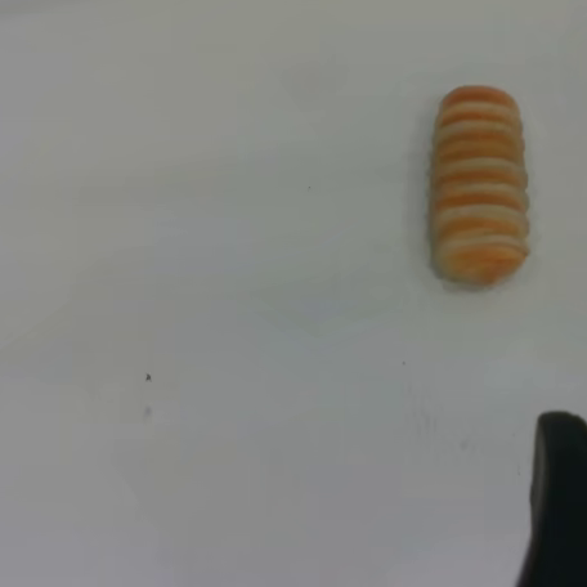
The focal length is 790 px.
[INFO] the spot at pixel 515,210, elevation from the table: 4cm
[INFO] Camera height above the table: 47cm
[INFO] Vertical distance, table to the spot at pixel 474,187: 4cm
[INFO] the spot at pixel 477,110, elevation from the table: 4cm
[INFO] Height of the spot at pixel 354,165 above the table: 0cm
